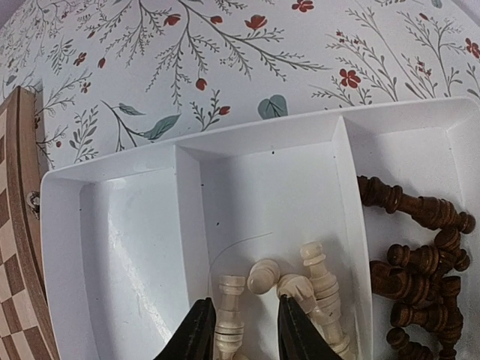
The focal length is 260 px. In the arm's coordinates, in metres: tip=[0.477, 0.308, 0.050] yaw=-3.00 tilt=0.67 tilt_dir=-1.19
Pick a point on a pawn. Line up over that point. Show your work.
Pawn: at (264, 277)
Spot straight below the gripper: (254, 293)
Offset right in the image ≈ 0.005 m
Offset up in the image ≈ 0.008 m
Image right, in the arm's axes = (cos(yaw), sin(yaw)) = (cos(-3.00), sin(-3.00)) = (-0.990, -0.141)
Image up, in the arm's axes = (-sin(yaw), cos(yaw)) = (0.141, -0.990)
Move = offset right × image right + offset up × image up = 0.005 × (-0.990, -0.141) + 0.008 × (0.141, -0.990) = (-0.004, -0.009) m
Goal = tip + move = (0.477, 0.308) + (-0.004, -0.009) = (0.473, 0.299) m
Distance to move = √((-0.004)² + (-0.009)²) = 0.010 m
Lined up to begin with (within 0.02 m)? 0.010 < 0.02, so yes
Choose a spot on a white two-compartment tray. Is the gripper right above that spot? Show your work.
White two-compartment tray: at (145, 224)
Spot straight below the gripper: (254, 293)
Offset right in the image ≈ -0.070 m
Offset up in the image ≈ 0.036 m
Image right, in the arm's axes = (cos(yaw), sin(yaw)) = (cos(-3.00), sin(-3.00)) = (-0.990, -0.141)
Image up, in the arm's axes = (-sin(yaw), cos(yaw)) = (0.141, -0.990)
Move = offset right × image right + offset up × image up = -0.070 × (-0.990, -0.141) + 0.036 × (0.141, -0.990) = (0.074, -0.026) m
Goal = tip + move = (0.477, 0.308) + (0.074, -0.026) = (0.551, 0.282) m
Distance to move = √(0.074² + (-0.026)²) = 0.078 m
Lined up (within 0.02 m)? 0.078 ≥ 0.02, so no
